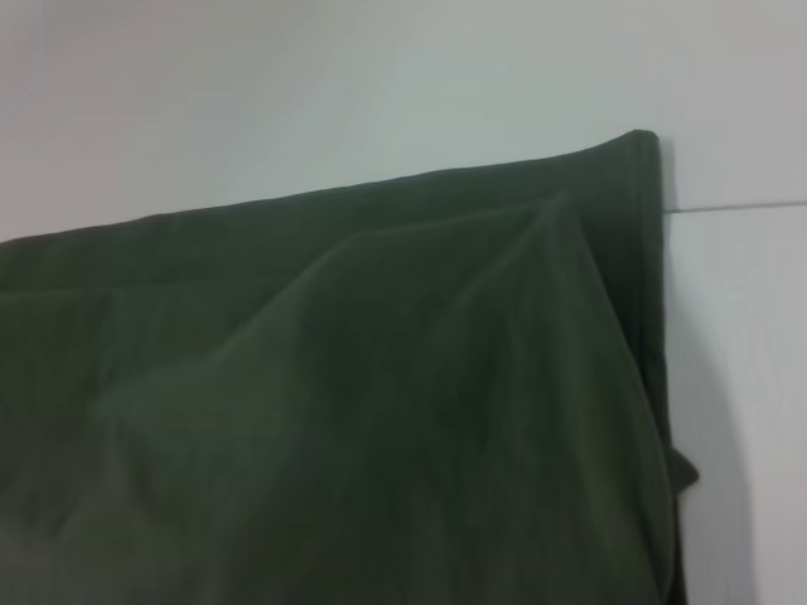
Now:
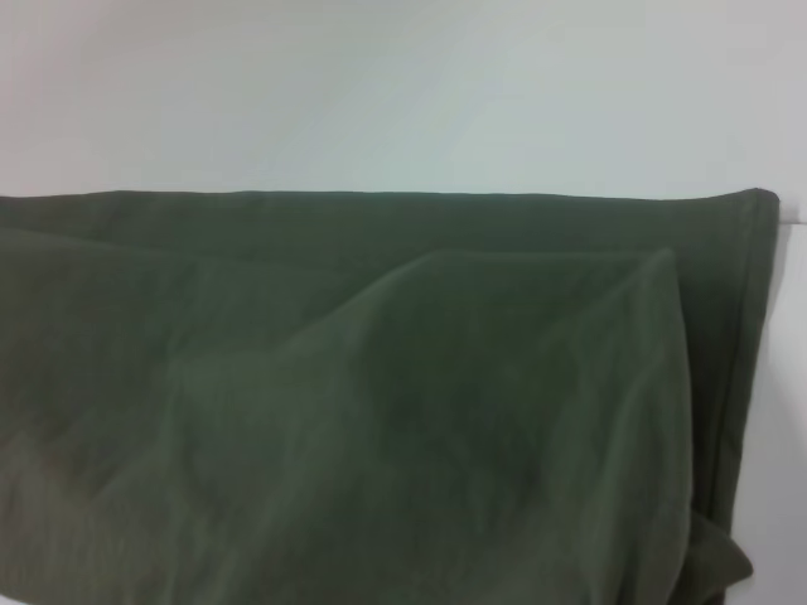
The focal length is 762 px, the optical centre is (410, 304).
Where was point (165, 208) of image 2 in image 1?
[69, 248]
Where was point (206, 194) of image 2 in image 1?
[109, 228]
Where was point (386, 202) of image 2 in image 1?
[296, 216]
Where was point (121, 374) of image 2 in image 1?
[41, 436]
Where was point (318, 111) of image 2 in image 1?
[217, 124]
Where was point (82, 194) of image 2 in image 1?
out of view
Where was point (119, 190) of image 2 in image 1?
[18, 234]
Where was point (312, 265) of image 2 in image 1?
[227, 293]
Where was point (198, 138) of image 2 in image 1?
[96, 166]
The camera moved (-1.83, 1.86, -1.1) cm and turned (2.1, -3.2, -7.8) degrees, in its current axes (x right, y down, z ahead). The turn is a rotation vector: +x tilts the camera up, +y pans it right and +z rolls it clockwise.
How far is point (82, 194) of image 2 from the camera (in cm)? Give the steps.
Same point in image 1: out of view, so can't triangulate
Estimated depth: about 53.0 cm
